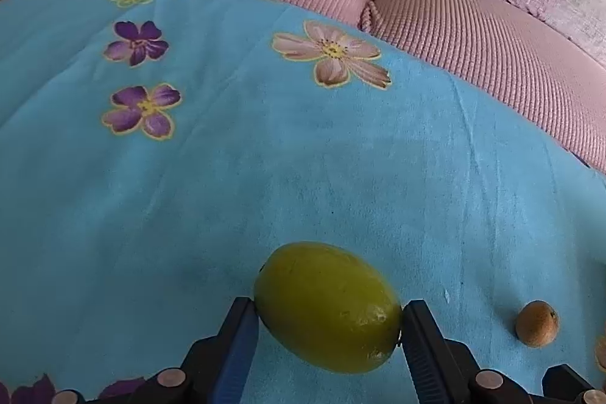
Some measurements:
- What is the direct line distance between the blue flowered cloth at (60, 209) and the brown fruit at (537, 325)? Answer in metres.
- Around 0.232 m.
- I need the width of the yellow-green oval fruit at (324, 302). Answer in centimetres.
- About 4.7 cm, judging by the image.
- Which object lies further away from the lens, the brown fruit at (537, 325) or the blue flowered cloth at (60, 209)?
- Looks like the brown fruit.
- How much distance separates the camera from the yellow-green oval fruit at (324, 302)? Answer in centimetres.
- The camera is 10.3 cm from the yellow-green oval fruit at (324, 302).
